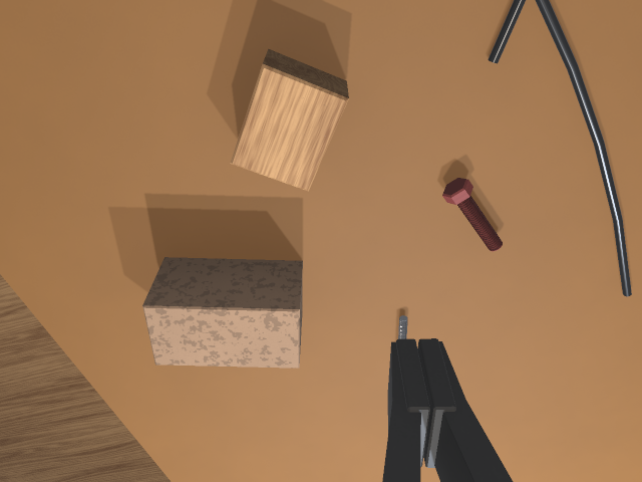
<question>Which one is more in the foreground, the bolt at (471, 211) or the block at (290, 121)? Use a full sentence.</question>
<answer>Weighing the bolt at (471, 211) against the block at (290, 121) for camera distance, the nearer is the block.</answer>
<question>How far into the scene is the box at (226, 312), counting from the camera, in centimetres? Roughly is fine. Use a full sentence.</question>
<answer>In this image, the depth of the box at (226, 312) is roughly 24 centimeters.</answer>
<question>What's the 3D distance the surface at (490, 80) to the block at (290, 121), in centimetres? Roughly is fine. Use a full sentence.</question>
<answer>From the surface at (490, 80) to the block at (290, 121) it is 9 centimeters.</answer>
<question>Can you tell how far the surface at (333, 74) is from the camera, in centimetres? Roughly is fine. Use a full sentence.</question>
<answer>The distance between the camera and the surface at (333, 74) comes out to 22 centimeters.</answer>
